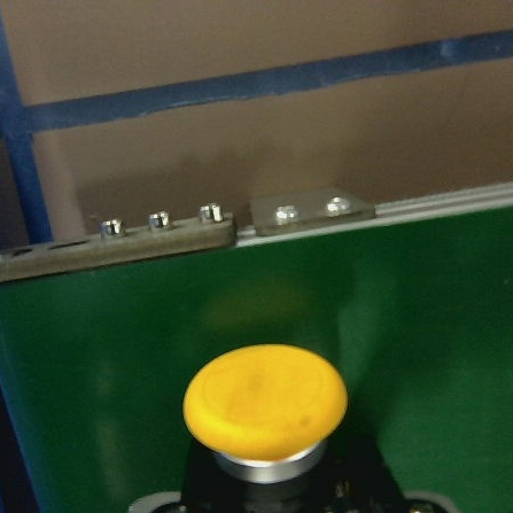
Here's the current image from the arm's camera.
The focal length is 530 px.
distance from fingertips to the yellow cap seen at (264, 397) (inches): 1.4
